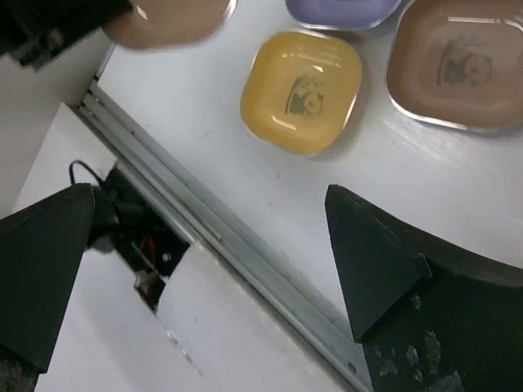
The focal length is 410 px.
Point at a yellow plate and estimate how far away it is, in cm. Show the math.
Location: (303, 84)
Opposite edges: (281, 147), (320, 35)
Span in the image = √((320 − 281)² + (147 − 35)²) = 119 px
Actual span ≈ 14.5 cm
Distance = focal length × actual span / span in the image = 410 × 14.5 / 119 = 50.0 cm
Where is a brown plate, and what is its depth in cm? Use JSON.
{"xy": [468, 68], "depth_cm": 42.5}
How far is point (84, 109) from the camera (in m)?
0.780
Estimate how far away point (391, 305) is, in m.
0.091
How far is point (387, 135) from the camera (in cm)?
46.4
